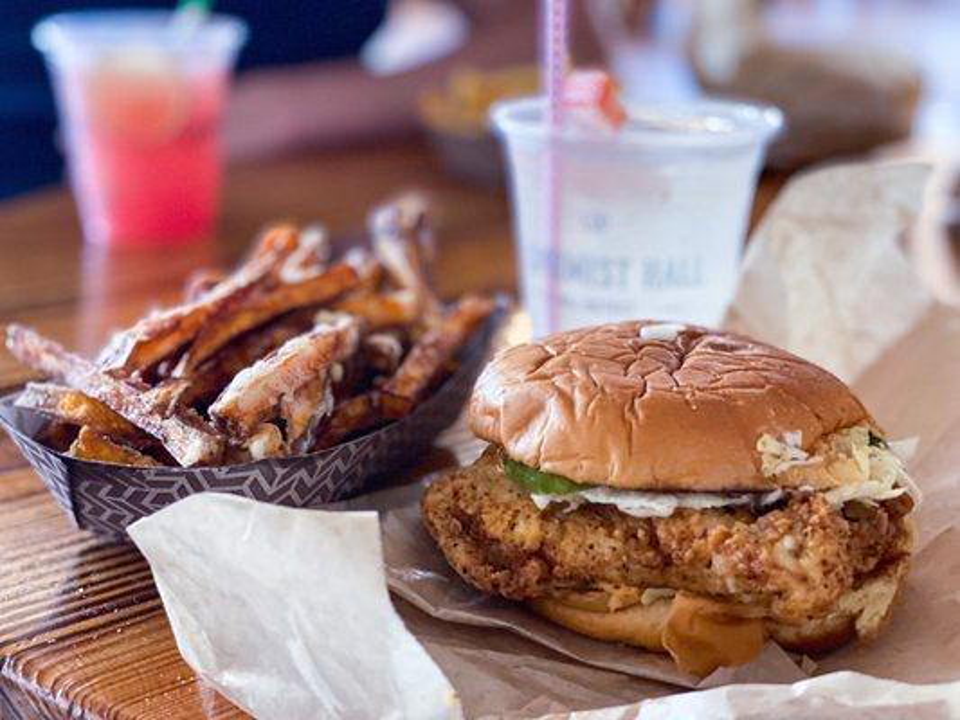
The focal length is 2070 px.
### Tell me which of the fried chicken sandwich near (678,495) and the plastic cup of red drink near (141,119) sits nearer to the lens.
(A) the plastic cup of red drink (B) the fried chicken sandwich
(B) the fried chicken sandwich

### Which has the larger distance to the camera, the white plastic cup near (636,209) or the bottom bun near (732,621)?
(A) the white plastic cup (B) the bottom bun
(A) the white plastic cup

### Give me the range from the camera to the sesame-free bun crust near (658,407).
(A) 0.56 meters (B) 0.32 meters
(A) 0.56 meters

